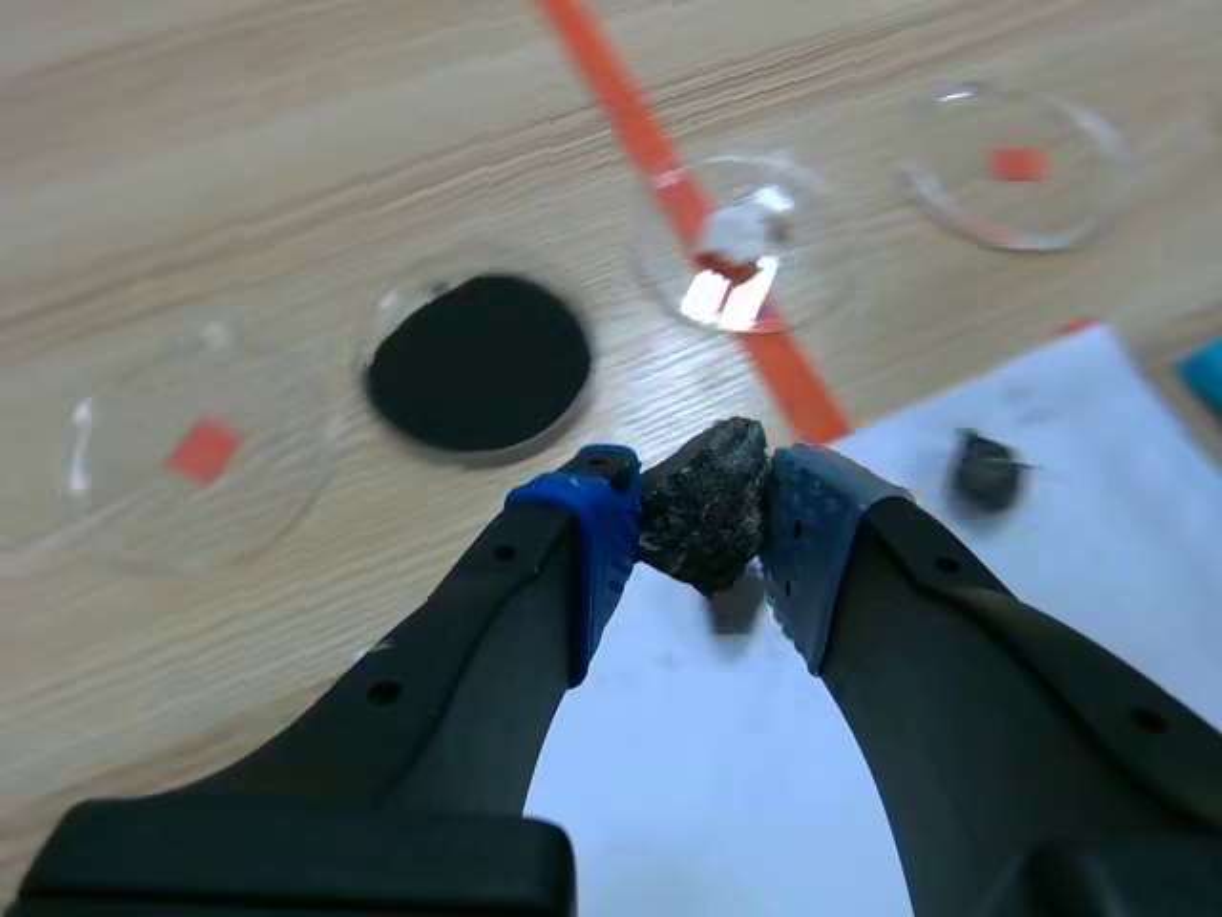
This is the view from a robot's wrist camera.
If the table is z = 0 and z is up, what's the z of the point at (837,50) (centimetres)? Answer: It's 0.0 cm up.
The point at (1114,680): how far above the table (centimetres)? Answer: It's 16.4 cm up.
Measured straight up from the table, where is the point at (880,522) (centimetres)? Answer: It's 14.1 cm up.
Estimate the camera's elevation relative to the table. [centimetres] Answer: It's 24.2 cm up.
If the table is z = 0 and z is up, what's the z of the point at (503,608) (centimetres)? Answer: It's 15.2 cm up.
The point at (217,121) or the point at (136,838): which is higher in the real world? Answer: It's the point at (136,838).
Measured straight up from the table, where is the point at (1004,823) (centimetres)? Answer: It's 15.5 cm up.
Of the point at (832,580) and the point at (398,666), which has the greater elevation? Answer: It's the point at (398,666).
